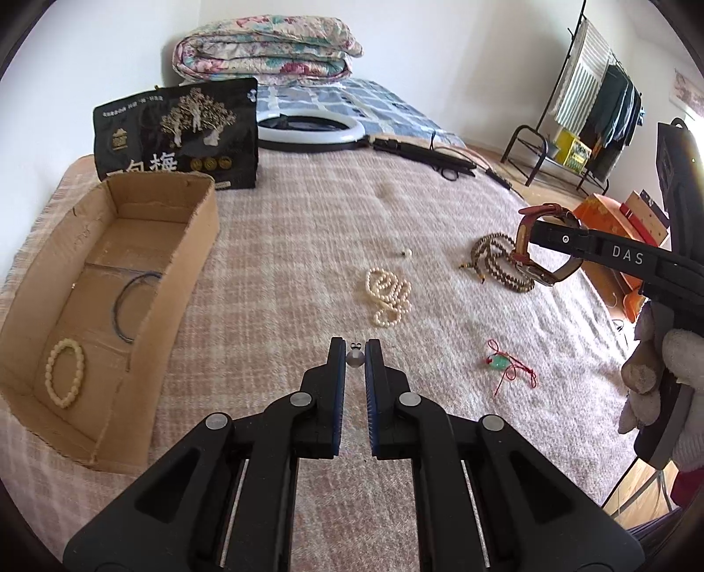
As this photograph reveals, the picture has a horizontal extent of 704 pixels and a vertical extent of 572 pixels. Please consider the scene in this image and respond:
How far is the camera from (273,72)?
801 millimetres

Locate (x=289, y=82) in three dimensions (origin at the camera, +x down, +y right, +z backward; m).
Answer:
(-0.775, -0.254, -0.860)

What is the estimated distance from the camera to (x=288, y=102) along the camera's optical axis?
0.689 meters

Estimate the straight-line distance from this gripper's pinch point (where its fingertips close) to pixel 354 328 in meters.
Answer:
0.094

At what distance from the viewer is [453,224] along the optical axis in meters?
0.358

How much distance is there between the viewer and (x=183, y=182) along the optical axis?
0.224 meters

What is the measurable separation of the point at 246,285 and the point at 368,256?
12.8cm

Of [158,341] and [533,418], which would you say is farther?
[533,418]

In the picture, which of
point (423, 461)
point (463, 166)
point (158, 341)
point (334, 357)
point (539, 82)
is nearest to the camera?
point (423, 461)

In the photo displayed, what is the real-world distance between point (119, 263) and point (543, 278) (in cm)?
38.2

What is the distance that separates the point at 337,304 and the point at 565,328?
0.297 meters

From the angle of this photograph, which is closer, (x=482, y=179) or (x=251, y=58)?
(x=482, y=179)

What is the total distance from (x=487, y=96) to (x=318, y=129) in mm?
1730

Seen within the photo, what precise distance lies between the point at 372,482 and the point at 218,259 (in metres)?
0.235

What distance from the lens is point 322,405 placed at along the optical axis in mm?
75

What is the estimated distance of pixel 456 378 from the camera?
0.209 m

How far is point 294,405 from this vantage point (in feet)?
0.235

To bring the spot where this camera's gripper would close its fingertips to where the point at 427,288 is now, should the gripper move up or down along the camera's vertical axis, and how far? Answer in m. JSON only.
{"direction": "up", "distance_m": 0.023}

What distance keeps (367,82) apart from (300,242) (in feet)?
4.584

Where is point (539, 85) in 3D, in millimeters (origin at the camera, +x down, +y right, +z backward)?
(-1560, 1518, -1379)

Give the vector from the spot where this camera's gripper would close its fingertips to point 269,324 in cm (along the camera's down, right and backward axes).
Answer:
(0.4, -6.8, -8.0)

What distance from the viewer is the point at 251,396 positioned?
0.170 metres

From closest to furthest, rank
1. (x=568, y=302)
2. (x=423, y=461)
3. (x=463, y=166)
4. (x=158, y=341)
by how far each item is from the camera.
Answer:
(x=423, y=461)
(x=158, y=341)
(x=568, y=302)
(x=463, y=166)

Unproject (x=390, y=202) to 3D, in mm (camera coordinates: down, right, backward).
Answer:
(-102, 52, -362)

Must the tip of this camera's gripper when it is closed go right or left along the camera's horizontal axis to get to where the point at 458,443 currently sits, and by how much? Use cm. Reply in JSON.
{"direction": "right", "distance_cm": 2.9}

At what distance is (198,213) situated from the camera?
0.188 meters

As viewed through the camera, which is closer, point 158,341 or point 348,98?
point 158,341
